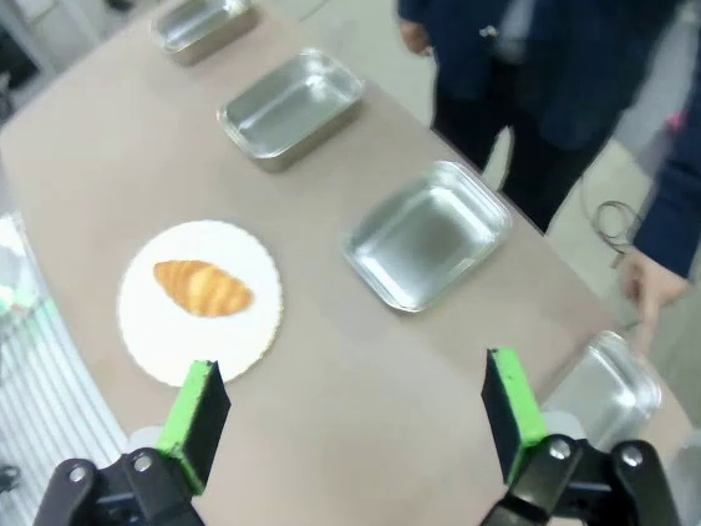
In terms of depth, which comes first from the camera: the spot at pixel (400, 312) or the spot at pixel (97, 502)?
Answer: The spot at pixel (97, 502)
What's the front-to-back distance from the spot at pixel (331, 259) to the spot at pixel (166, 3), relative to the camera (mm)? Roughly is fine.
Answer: 195 mm
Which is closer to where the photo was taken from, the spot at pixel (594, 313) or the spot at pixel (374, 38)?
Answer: The spot at pixel (594, 313)
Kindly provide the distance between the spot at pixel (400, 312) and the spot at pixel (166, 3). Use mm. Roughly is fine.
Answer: 780 mm
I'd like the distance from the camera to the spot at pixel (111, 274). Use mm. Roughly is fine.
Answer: 590 mm
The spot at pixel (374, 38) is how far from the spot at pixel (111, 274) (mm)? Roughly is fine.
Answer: 1716 mm
